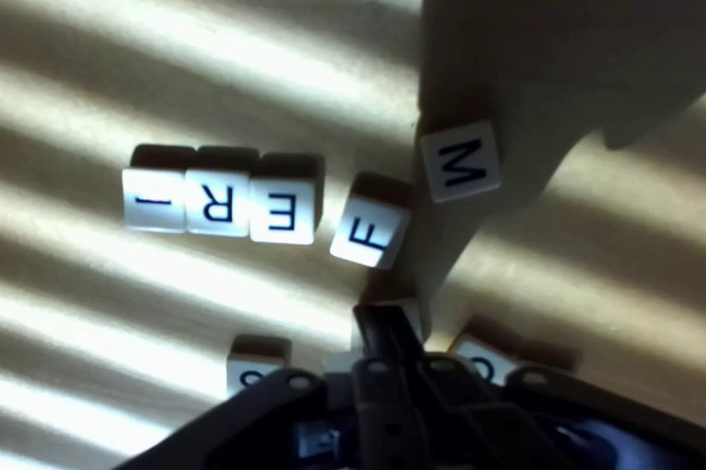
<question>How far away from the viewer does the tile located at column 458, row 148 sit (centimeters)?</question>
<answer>14.9cm</answer>
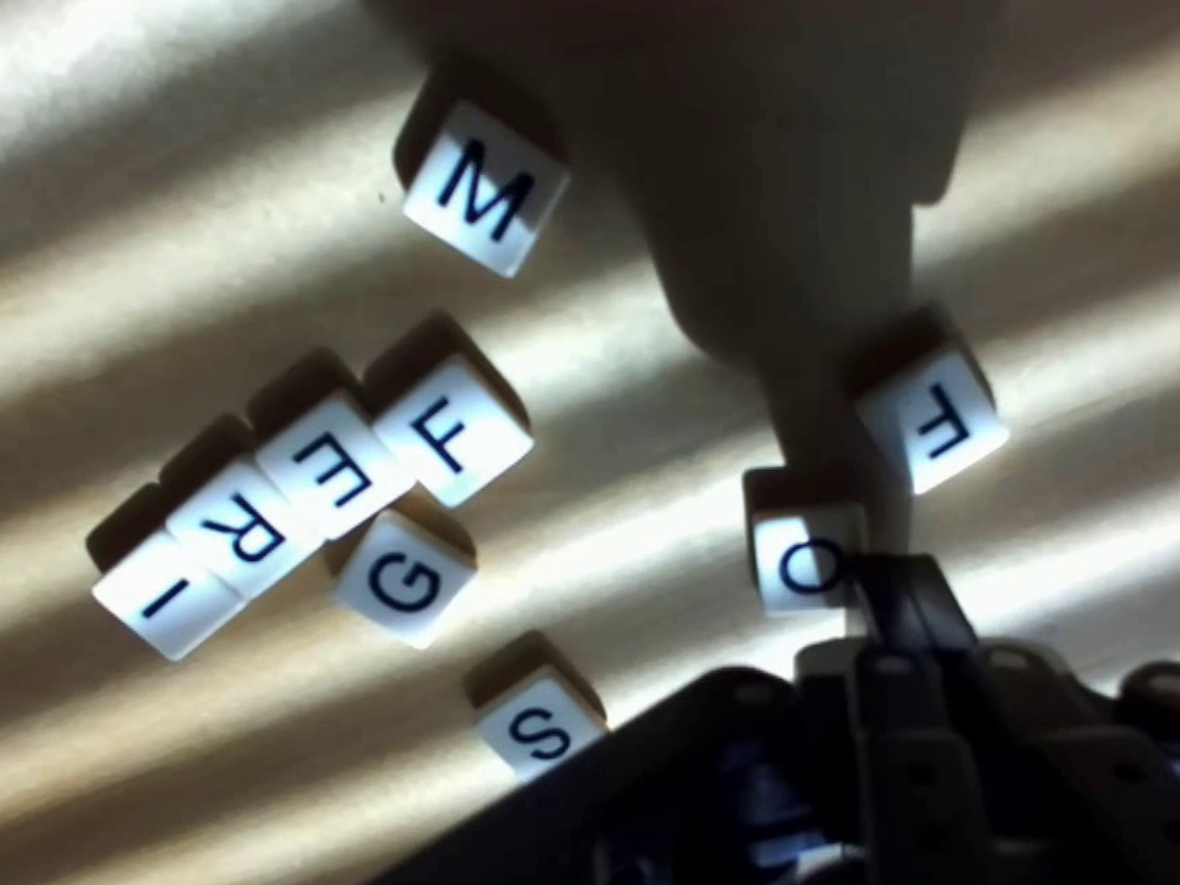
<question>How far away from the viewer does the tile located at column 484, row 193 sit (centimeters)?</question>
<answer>14.4cm</answer>
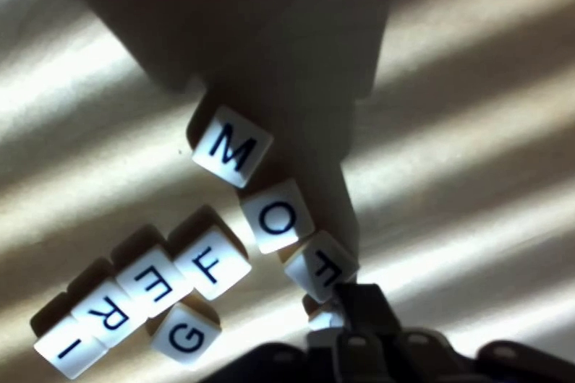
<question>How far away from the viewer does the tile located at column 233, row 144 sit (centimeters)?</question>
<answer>15.5cm</answer>
